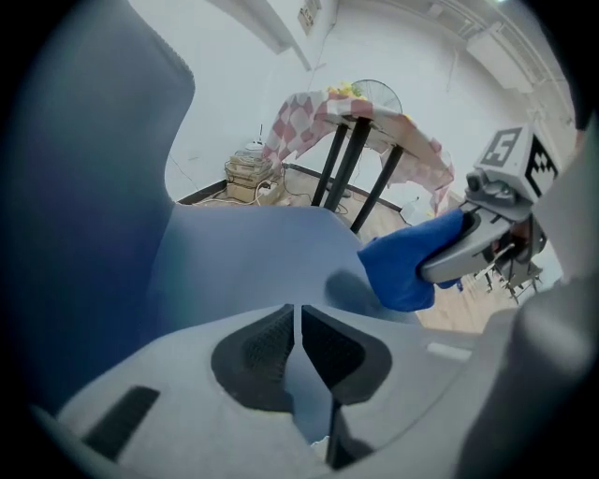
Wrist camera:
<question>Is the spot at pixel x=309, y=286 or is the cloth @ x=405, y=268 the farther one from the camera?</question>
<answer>The spot at pixel x=309, y=286</answer>
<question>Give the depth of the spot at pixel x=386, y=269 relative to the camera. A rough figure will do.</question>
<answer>14 cm</answer>
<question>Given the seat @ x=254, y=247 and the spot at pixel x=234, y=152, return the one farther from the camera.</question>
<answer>The spot at pixel x=234, y=152</answer>
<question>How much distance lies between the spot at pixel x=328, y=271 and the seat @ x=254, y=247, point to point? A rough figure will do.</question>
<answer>12 cm</answer>
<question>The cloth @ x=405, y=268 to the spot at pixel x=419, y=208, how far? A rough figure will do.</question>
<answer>262 cm</answer>
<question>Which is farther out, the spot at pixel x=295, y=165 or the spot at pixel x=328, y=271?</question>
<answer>The spot at pixel x=295, y=165</answer>
